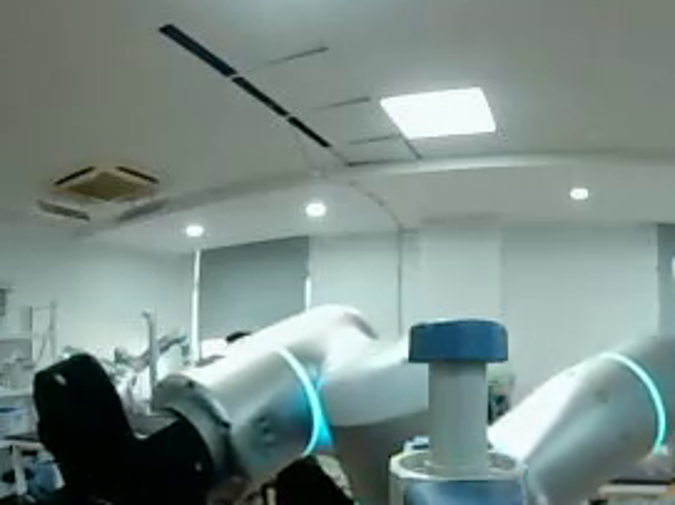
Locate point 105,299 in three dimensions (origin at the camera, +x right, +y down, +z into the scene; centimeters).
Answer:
(-260.9, 36.1, 555.7)

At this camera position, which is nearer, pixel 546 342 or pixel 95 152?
pixel 95 152

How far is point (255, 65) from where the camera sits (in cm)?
264.1

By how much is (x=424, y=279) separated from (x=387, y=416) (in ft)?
16.877

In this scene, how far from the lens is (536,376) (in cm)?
479.7

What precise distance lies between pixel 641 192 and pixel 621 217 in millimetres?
871

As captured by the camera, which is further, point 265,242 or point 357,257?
point 265,242

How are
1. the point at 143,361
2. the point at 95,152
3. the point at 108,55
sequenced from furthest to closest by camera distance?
the point at 95,152 → the point at 143,361 → the point at 108,55

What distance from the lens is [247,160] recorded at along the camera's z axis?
4.028 metres

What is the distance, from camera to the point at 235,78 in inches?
108.16

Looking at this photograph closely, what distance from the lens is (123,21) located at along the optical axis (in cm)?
208.5

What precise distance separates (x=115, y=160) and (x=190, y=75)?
135.5 centimetres

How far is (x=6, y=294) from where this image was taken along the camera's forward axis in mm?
4166

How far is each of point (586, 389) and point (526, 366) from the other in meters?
4.897

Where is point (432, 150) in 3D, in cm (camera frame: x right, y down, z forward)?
(66.1, -77.4, 385.2)

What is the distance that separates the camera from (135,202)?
4.804 meters

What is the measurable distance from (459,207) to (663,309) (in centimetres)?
226.5

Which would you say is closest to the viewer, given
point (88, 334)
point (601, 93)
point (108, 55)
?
point (108, 55)

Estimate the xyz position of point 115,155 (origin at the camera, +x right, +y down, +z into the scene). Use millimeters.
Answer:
(-1616, -792, 3603)

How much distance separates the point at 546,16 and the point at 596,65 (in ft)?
1.700

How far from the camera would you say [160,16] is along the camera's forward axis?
2.102 m

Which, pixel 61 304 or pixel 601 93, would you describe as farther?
pixel 61 304

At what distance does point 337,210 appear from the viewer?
513.4cm
